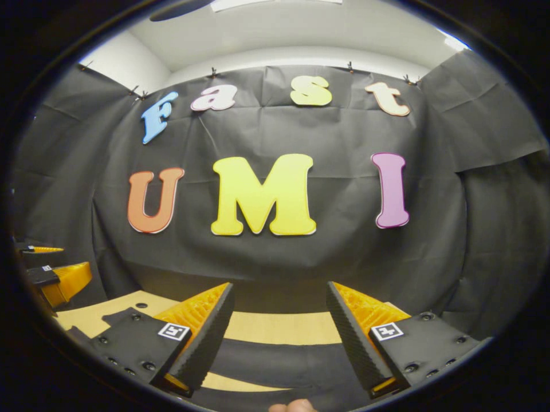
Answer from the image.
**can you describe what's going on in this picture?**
it's a fisheye view with big colorful letters spelling "fast umi" on a black backdrop. two black and orange gripper fingers stick up at the bottom, with another orange and black piece off to the left. there's some light wood-colored surface below.

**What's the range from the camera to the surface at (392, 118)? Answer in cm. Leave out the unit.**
64.6

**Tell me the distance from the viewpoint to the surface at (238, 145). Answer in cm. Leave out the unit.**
66.7

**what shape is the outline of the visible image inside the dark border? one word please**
oval

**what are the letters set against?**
they're up against a wrinkled black sheet hung like a backdrop.

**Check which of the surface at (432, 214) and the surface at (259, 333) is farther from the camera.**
surface at (432, 214)

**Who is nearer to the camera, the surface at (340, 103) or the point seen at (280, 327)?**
point seen at (280, 327)

